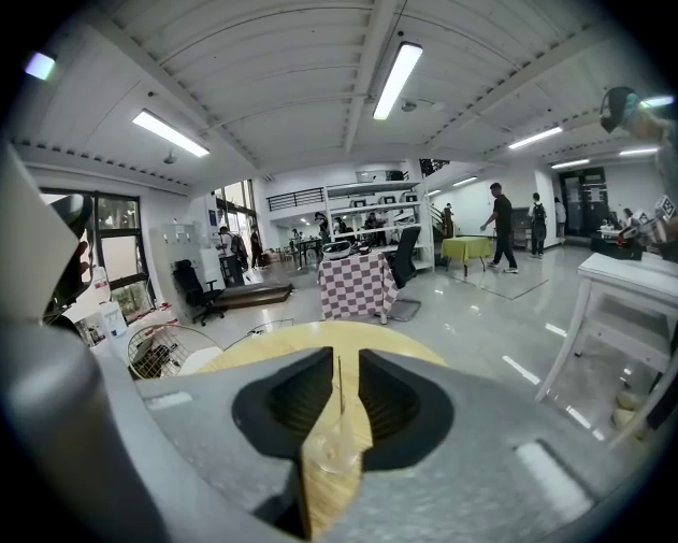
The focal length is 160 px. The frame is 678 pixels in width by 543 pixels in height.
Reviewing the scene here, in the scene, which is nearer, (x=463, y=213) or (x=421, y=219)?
(x=421, y=219)

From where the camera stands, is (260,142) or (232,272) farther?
(232,272)

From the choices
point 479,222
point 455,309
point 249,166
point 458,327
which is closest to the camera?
point 458,327

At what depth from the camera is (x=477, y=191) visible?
4.07 m

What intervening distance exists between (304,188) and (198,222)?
308.7 centimetres

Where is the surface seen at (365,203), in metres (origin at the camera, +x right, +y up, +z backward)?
(0.528, 1.340, -3.046)

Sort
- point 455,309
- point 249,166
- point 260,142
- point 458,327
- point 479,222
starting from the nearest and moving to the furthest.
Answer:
point 458,327 → point 455,309 → point 260,142 → point 249,166 → point 479,222

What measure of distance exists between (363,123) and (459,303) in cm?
333.0

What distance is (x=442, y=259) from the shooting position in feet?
11.45

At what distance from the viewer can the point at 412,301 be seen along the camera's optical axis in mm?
2080

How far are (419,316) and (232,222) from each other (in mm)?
5707

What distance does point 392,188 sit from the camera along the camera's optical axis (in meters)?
3.21

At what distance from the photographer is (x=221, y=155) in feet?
7.71

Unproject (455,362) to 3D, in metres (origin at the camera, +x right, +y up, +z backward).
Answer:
(0.888, -0.707, -0.993)

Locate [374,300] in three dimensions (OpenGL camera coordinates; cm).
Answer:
(36.3, -29.8, -162.9)

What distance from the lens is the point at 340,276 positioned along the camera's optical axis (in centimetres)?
157.1

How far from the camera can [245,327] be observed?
7.307 ft

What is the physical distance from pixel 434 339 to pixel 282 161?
419.3cm

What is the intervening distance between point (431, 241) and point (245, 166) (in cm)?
445.0

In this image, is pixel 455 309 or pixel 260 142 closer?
pixel 455 309

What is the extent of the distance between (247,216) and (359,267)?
4.94 meters

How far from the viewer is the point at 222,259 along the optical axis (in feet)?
13.55

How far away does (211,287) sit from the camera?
283.4 cm
